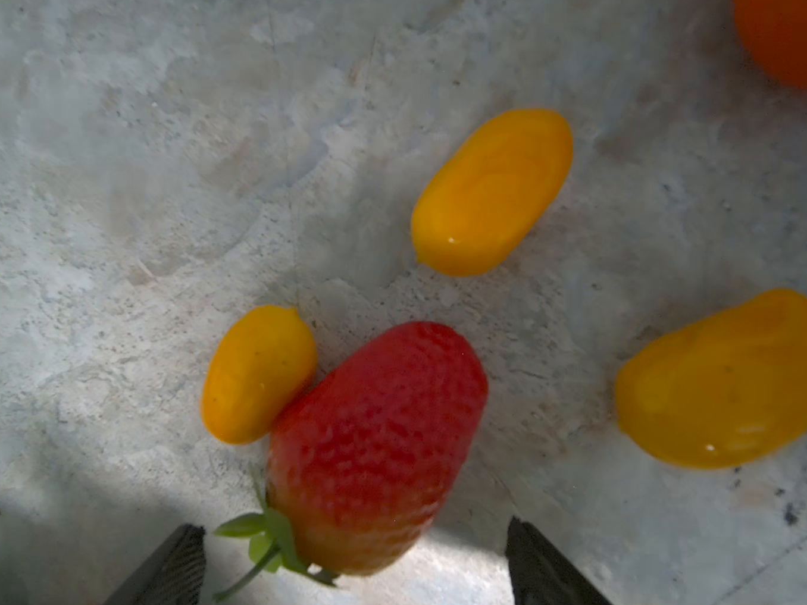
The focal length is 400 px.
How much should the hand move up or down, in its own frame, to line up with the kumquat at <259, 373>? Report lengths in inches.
It's 1.4 in up.
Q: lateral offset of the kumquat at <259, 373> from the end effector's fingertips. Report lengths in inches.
Probably 0.8 in left.
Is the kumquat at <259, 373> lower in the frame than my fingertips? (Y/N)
N.
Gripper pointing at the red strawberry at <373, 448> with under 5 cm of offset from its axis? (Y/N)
Y
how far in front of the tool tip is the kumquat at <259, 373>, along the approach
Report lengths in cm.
That'd be 1.6 cm.
